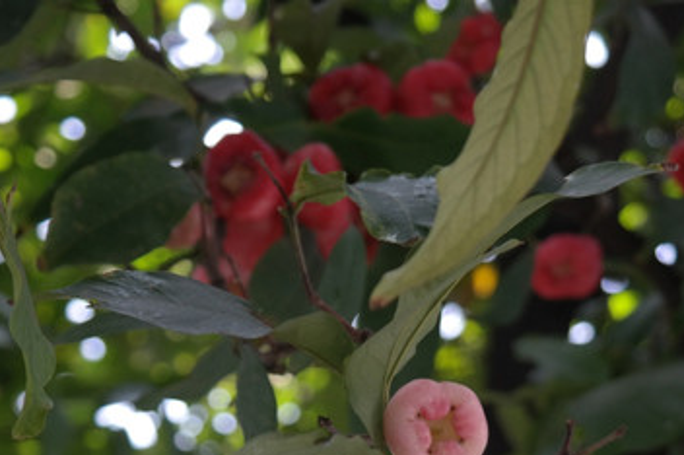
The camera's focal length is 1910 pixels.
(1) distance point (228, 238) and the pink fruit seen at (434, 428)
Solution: 30.7 centimetres
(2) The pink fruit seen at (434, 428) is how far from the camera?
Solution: 78.0 centimetres
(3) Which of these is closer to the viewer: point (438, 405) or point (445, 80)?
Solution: Point (438, 405)
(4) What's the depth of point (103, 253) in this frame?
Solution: 95.8 centimetres
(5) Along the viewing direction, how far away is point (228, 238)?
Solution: 104.7 centimetres
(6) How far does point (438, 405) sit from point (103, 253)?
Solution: 26.1 centimetres
